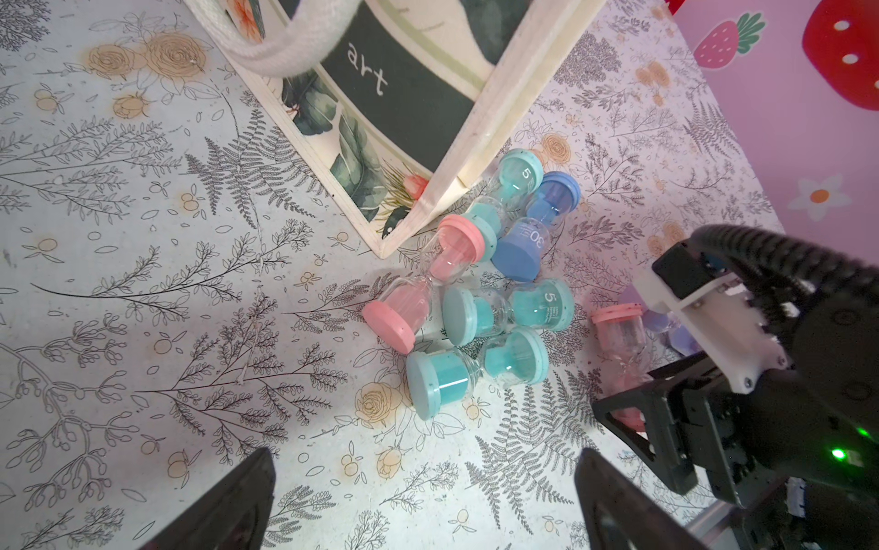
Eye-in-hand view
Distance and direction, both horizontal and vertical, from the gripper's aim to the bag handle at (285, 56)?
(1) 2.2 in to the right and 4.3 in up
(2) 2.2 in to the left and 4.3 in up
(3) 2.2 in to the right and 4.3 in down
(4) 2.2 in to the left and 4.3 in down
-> 2
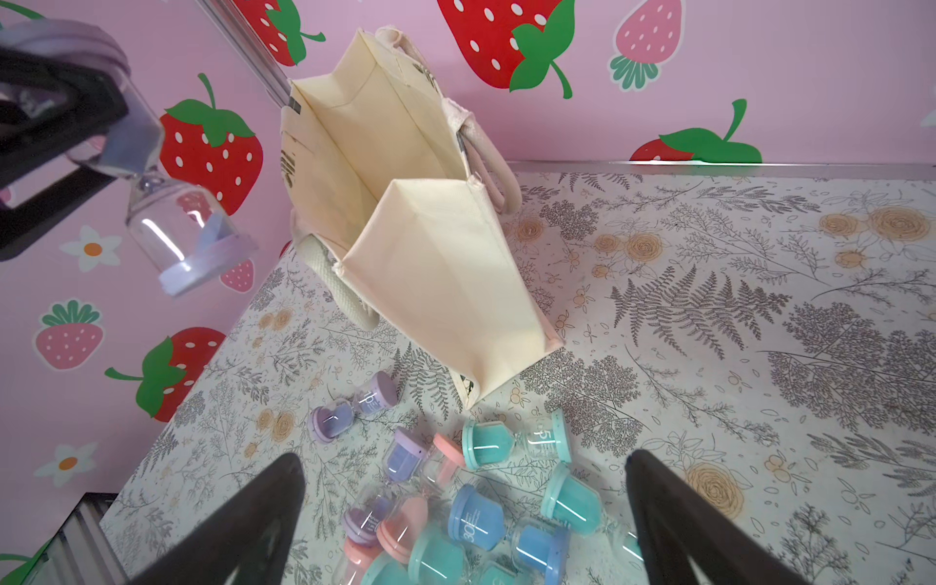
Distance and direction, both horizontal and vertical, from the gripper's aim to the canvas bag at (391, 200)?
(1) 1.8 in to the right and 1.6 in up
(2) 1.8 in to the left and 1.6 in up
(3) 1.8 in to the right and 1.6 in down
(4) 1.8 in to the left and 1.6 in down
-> 2
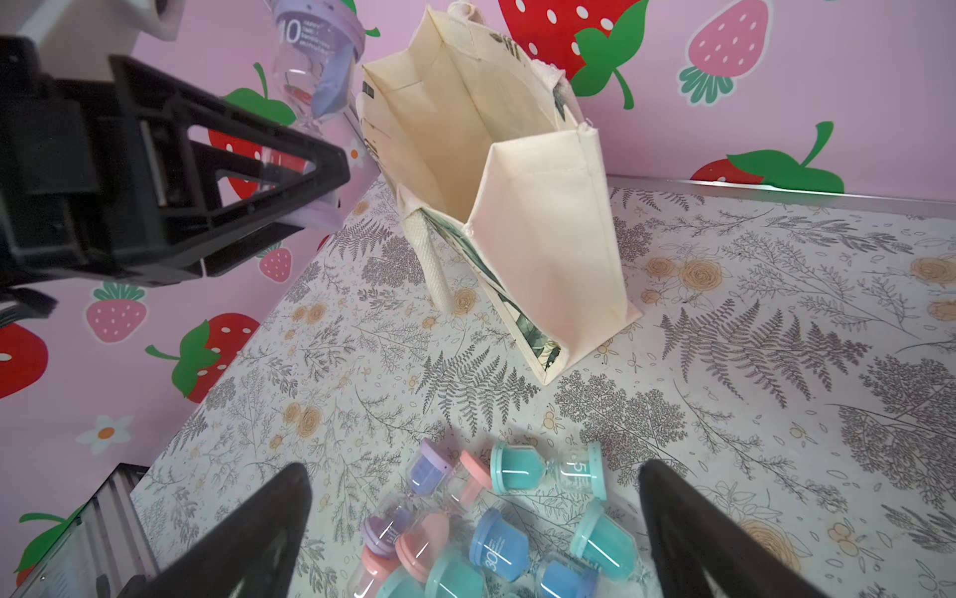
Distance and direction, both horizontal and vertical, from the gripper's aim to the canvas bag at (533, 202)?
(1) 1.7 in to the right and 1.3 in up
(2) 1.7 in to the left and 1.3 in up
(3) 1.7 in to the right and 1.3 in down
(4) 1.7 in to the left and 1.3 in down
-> 1
